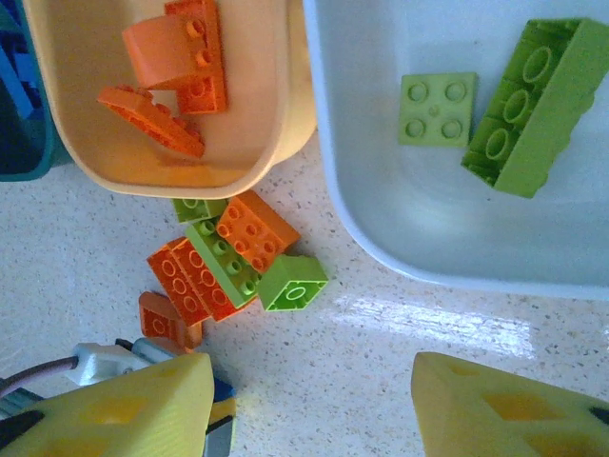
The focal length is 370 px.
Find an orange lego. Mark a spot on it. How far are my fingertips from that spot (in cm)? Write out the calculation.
Where the fingertips would meet: pixel (311, 370), depth ≈ 9.3 cm
Orange lego: pixel (250, 226), depth ≈ 23.7 cm
Forward = object depth − fingertip depth = 23.7 − 9.3 = 14.4 cm
Right of the fingertips ≈ -3.6 cm
Down from the fingertips ≈ -3.9 cm
Straight-line distance = √(forward² + right² + down²) = √(14.4² + (-3.6)² + (-3.9)²) = 15.3 cm
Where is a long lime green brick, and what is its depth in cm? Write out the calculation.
Pixel: (557, 69)
Edges: (500, 83), (578, 120)
Size in the image = √((578 − 500)² + (120 − 83)²) = 86 px
True size ≈ 3.4 cm
Depth = focal length × true size / size in the image = 370 × 3.4 / 86 = 14.6 cm
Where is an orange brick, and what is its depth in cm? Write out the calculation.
Pixel: (159, 319)
Edges: (140, 311), (202, 330)
Size in the image = √((202 − 140)² + (330 − 311)²) = 65 px
True size ≈ 5.7 cm
Depth = focal length × true size / size in the image = 370 × 5.7 / 65 = 32.4 cm
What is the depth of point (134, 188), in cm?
20.6
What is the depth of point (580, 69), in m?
0.137
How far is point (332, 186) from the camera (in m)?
0.152
